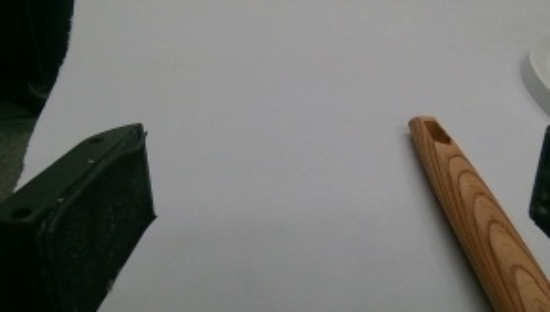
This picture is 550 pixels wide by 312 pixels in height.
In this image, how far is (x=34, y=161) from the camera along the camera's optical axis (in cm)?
19.5

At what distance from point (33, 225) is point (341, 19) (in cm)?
31.5

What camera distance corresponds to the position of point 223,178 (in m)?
0.191

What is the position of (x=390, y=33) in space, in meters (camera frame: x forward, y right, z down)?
(0.322, 0.093, -0.099)

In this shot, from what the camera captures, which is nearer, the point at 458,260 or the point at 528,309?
the point at 528,309

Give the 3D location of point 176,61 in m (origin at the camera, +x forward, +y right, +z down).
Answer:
(0.270, -0.064, -0.062)

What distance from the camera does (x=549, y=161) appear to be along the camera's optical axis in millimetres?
84

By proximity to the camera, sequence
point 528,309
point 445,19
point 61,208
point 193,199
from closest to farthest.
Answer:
point 61,208 < point 528,309 < point 193,199 < point 445,19

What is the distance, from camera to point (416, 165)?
20.3 cm

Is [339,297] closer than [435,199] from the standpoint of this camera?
Yes

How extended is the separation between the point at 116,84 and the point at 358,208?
16.0 cm

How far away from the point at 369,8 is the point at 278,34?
0.346 feet

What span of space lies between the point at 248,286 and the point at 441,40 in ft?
0.853

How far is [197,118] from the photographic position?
22.5 cm

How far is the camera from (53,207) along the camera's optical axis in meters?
0.064

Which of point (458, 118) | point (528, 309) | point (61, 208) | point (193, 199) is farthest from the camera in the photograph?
point (458, 118)

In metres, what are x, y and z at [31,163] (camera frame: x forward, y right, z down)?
(0.193, -0.111, 0.003)

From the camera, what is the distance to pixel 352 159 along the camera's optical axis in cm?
20.4

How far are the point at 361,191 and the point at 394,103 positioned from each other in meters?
0.082

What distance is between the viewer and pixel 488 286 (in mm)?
141

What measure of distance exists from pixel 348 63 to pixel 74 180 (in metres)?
0.236

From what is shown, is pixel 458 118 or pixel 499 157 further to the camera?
pixel 458 118

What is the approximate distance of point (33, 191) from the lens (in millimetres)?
67
